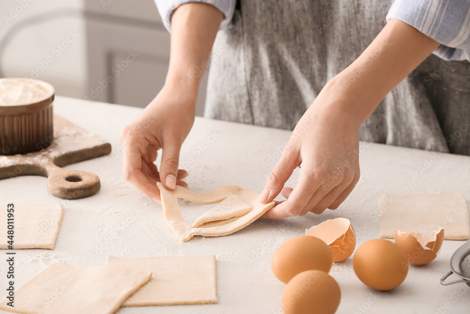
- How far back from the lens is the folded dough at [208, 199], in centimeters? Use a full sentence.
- The z-distance from the camera to the folded dough at [208, 199] is 76.5 cm.
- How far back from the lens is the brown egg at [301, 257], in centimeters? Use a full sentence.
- The z-distance from the camera to the brown egg at [301, 257] is 59.8 cm.
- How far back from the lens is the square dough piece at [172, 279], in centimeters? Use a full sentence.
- The z-distance from the camera to the square dough piece at [172, 279] is 62.4 cm.
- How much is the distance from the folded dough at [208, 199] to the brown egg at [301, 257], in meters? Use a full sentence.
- The distance of the folded dough at [208, 199] from the brown egg at [301, 257] is about 0.193 m.
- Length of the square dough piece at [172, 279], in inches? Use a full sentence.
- The longest side of the square dough piece at [172, 279] is approximately 3.9 in.
